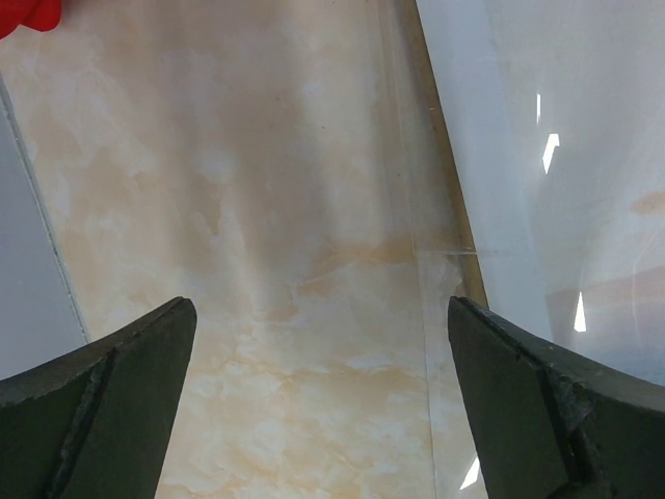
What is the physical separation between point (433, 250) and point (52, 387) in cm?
11.4

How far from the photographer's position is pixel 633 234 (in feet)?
0.43

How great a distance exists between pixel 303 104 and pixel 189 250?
7.5 cm

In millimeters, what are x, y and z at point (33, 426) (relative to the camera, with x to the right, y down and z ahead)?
(-45, 26, 65)

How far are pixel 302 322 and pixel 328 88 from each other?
8.6 centimetres

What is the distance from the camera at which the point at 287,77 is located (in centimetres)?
14.8

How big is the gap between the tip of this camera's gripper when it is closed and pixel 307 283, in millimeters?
22

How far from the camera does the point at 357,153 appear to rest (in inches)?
5.86

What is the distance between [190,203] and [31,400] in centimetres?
11.4

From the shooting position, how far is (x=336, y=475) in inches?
7.63

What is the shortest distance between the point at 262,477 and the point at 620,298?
0.17 metres

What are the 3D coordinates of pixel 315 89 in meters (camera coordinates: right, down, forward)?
(-0.006, -0.052, 0.146)

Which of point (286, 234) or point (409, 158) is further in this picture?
point (286, 234)

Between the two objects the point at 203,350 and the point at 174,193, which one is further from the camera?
the point at 203,350

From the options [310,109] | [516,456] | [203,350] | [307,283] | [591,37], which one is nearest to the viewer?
[516,456]

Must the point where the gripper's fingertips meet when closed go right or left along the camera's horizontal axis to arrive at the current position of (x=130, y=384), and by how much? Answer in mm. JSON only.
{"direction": "left", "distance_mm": 41}

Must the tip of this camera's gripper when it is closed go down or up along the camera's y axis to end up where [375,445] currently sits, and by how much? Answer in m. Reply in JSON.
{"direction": "down", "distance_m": 0.061}

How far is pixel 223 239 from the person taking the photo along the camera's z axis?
17.3cm

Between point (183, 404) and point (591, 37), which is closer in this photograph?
point (591, 37)

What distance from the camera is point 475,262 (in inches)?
5.85

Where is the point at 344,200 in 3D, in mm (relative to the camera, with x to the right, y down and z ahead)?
(4, -17, 155)

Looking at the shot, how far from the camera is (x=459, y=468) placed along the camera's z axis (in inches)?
6.89

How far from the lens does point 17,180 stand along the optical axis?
20.4 cm

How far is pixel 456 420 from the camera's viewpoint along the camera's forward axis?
0.554 ft

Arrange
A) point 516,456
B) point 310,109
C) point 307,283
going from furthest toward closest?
point 307,283, point 310,109, point 516,456

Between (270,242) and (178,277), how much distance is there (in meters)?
0.05

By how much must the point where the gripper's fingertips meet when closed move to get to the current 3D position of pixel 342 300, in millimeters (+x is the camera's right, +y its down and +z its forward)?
(7, 0, 18)
